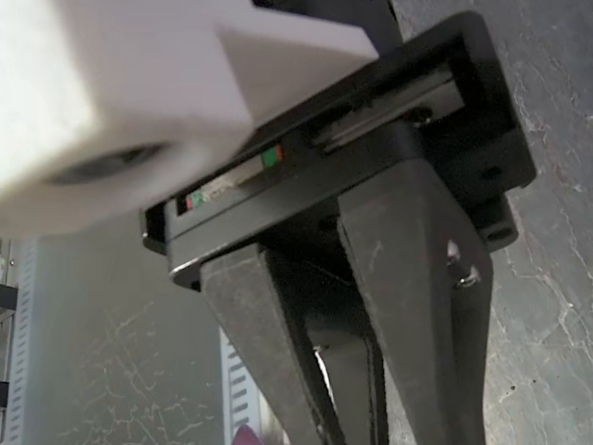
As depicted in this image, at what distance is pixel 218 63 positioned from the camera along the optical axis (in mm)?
72

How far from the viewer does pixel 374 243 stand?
111 mm

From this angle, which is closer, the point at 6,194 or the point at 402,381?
the point at 6,194

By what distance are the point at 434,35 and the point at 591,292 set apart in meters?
0.225

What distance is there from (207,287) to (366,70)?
0.061 metres

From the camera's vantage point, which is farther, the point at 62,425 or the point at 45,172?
the point at 62,425

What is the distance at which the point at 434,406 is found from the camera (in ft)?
0.340

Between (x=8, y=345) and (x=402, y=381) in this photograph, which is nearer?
(x=402, y=381)

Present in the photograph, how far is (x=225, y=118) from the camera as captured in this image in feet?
0.225

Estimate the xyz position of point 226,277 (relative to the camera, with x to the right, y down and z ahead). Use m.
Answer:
(-0.016, 0.013, 0.127)

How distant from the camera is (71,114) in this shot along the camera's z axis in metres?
0.055

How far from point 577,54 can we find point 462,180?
0.842ft

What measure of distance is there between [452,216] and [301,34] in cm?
5.1

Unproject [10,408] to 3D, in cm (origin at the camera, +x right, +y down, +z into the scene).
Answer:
(-34.5, 21.7, 67.0)

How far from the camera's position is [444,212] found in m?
0.114

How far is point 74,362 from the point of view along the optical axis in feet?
1.992

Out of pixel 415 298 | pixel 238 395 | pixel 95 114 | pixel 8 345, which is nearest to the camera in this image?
pixel 95 114

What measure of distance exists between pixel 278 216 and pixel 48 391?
0.601 m

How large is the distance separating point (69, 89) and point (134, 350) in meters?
0.523

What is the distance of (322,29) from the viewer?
10.6cm

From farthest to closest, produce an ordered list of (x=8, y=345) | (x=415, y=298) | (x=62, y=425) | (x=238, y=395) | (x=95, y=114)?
(x=8, y=345)
(x=62, y=425)
(x=238, y=395)
(x=415, y=298)
(x=95, y=114)

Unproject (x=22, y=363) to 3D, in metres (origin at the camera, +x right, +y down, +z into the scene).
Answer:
(-0.333, 0.168, 0.682)

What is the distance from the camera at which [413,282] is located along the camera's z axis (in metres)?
0.107
